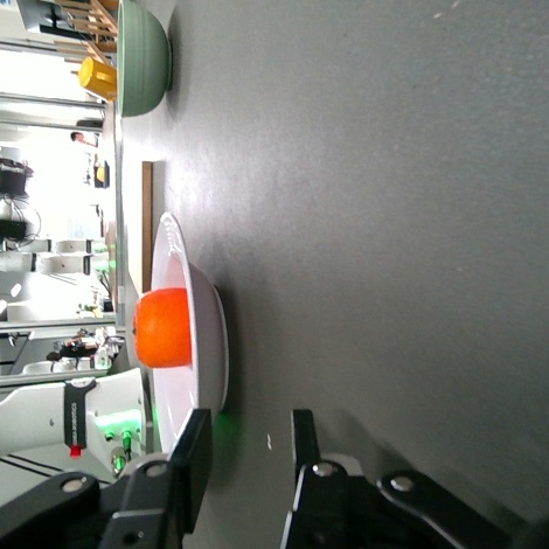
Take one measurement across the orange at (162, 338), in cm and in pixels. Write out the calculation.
Real size ≈ 6.2 cm
Edges: (159, 289), (164, 367)
Apparent size = √((164 − 159)² + (367 − 289)²) = 78 px
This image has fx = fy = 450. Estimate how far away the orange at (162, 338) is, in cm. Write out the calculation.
Depth = focal length × real size ÷ apparent size = 450 × 6.2 ÷ 78 = 35.8 cm
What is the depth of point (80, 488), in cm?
10.9
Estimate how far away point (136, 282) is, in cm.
86.6
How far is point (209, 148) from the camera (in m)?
0.37
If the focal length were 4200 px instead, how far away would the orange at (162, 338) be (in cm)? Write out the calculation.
Depth = focal length × real size ÷ apparent size = 4200 × 6.2 ÷ 78 = 333.8 cm
